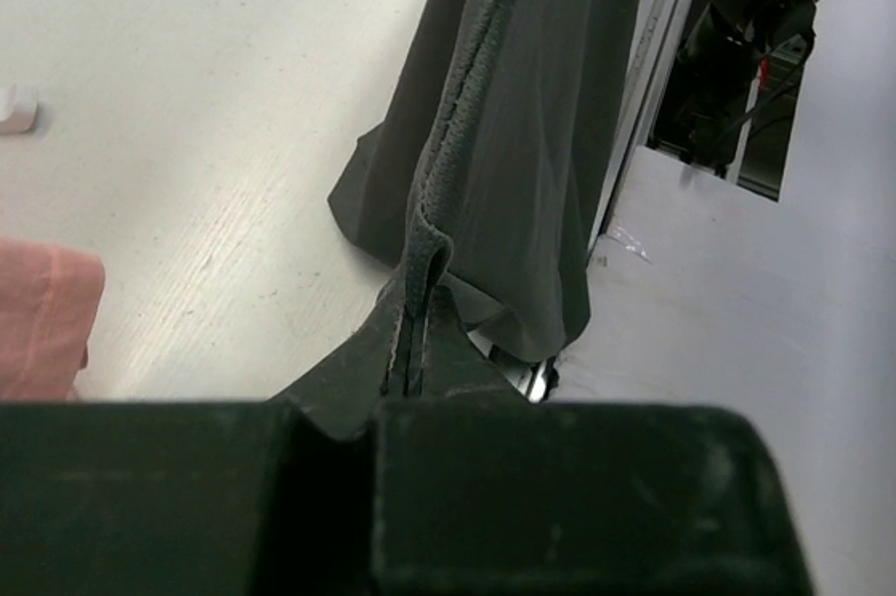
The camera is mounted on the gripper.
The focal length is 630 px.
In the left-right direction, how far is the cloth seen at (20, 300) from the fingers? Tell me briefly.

16.3cm to the left.

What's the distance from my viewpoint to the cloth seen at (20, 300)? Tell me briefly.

Approximately 24.6cm.

